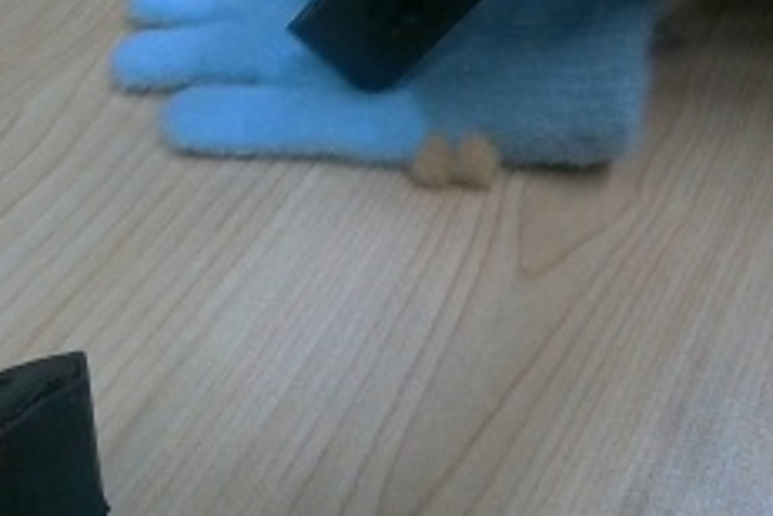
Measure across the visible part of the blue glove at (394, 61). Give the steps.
Physical size ≈ 12.4 cm
Edge pixels: (115, 61), (647, 61)
Size in the image = 647 - 115 = 532 px
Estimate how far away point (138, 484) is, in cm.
12.4
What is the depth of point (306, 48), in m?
0.168
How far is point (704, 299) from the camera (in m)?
0.140
